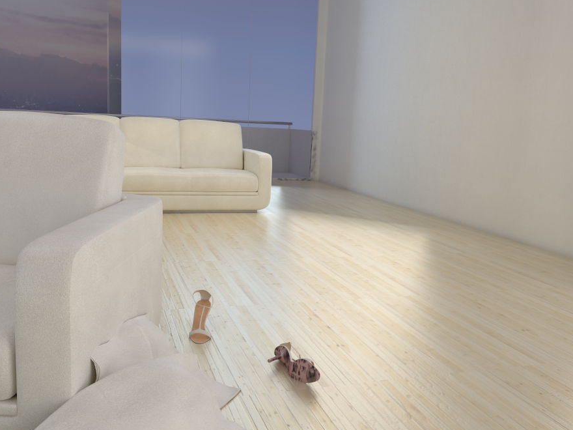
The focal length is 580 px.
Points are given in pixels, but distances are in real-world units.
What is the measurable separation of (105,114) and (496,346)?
26.0ft

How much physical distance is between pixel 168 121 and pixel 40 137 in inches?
159

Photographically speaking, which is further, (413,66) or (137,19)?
(137,19)

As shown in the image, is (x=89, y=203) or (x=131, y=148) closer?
(x=89, y=203)

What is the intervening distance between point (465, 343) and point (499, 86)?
320cm

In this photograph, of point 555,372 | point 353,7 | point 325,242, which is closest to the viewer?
point 555,372

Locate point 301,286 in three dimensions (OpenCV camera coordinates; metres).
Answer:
(0.08, 0.38, 3.11)

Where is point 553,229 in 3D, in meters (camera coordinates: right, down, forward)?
(2.01, 0.11, 4.32)

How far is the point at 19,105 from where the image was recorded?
496 inches

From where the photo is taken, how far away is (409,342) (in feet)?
7.75

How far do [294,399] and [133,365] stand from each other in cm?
61

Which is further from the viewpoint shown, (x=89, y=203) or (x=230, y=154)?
(x=230, y=154)

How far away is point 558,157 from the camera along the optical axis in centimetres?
428

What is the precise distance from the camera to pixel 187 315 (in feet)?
8.45

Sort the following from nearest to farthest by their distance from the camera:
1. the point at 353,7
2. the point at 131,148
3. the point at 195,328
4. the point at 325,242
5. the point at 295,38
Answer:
the point at 195,328
the point at 325,242
the point at 131,148
the point at 353,7
the point at 295,38

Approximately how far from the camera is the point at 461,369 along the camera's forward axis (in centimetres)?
211

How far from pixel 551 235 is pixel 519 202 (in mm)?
428

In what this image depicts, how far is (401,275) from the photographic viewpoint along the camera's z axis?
343 centimetres

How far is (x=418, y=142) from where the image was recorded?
618 centimetres

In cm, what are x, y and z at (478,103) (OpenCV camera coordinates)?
(173, -100, 518)

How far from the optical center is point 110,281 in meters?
1.50

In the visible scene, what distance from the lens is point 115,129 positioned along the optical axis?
75.7 inches

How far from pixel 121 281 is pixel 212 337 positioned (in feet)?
2.65
